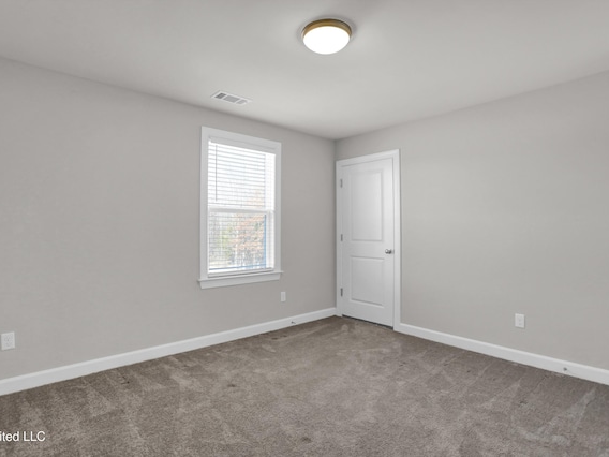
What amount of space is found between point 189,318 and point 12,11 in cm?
277

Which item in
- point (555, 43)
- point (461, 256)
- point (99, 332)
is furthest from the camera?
point (461, 256)

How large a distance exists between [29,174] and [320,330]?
331cm

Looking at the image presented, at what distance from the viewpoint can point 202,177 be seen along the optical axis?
372 cm

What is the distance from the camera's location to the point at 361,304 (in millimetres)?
4806

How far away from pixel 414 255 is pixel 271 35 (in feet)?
9.57

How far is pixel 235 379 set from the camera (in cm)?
291

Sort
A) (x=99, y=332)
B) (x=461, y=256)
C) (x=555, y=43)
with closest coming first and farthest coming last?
(x=555, y=43)
(x=99, y=332)
(x=461, y=256)

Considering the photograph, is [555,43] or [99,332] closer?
[555,43]

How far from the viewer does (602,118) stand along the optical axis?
298cm

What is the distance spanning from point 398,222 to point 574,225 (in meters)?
1.74

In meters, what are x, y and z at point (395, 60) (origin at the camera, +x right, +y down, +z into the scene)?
(0.70, -1.31, 2.76)

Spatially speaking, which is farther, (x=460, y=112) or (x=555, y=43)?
(x=460, y=112)

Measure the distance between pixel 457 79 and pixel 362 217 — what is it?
2.11 metres

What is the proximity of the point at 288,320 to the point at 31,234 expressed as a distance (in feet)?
9.45

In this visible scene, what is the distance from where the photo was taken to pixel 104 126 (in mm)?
3099

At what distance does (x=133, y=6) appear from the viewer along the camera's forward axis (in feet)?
6.76

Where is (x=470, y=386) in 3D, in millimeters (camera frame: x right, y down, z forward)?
(1312, 1255, 2827)

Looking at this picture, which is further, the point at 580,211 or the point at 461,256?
the point at 461,256

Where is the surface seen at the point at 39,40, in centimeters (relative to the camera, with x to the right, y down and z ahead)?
(-184, -130, 239)

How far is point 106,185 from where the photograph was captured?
3103mm

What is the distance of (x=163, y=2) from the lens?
2.03 metres

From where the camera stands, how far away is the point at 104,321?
120 inches
